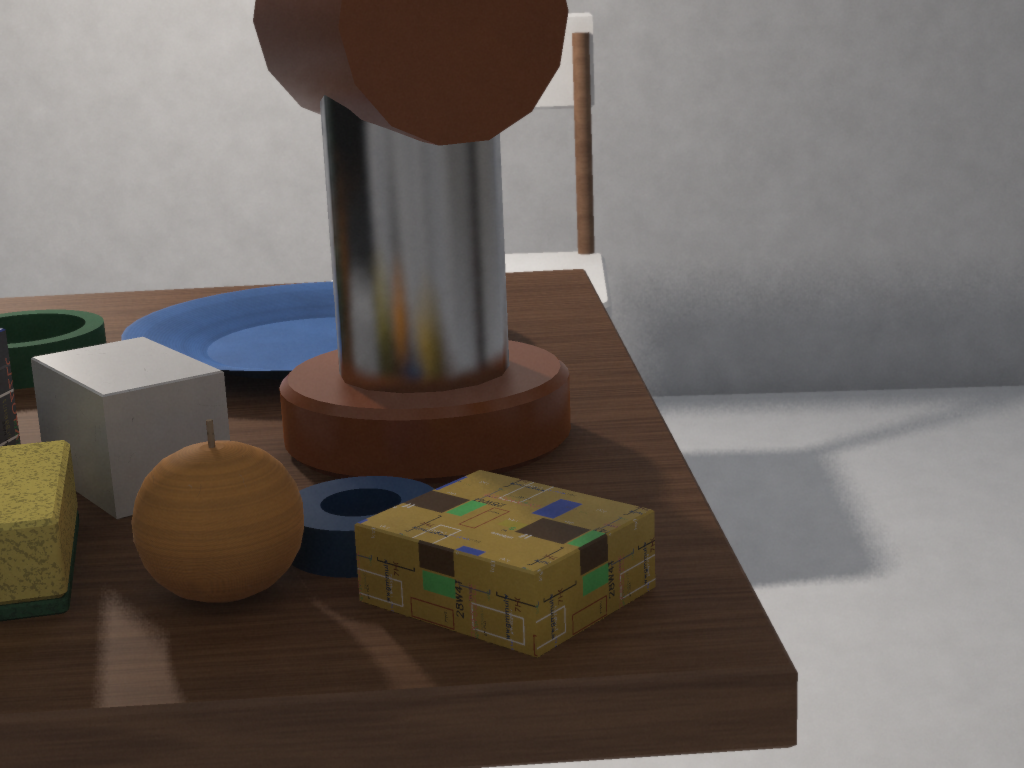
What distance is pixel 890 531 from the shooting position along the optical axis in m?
2.542

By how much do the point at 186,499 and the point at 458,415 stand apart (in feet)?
0.541

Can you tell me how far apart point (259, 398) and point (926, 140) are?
2617 mm

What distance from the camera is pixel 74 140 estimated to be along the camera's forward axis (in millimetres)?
3234

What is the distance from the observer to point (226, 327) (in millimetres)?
957

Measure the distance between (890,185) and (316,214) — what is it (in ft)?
3.979

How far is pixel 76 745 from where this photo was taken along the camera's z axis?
48.7 centimetres

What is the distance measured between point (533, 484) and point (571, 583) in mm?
72

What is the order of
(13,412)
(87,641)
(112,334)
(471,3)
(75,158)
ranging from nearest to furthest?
(87,641) → (471,3) → (13,412) → (112,334) → (75,158)

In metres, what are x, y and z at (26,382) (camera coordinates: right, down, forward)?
(-0.273, -0.001, 0.860)

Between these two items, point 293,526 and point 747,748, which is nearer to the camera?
point 747,748

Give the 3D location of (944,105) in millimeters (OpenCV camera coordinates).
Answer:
(894, -576, 3166)

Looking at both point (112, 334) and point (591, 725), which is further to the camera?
point (112, 334)

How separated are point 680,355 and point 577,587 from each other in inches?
111.47

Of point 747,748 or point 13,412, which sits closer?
point 747,748

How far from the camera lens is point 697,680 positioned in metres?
0.494

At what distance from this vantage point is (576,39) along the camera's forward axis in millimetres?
2455

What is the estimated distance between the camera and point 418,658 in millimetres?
512

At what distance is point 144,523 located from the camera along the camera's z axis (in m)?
0.542

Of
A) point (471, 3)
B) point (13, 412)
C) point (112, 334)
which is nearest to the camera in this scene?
point (471, 3)

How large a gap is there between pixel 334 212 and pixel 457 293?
0.067 meters

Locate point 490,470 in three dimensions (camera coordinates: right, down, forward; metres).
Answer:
(-0.010, 0.038, 0.681)

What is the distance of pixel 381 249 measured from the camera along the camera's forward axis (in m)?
0.679
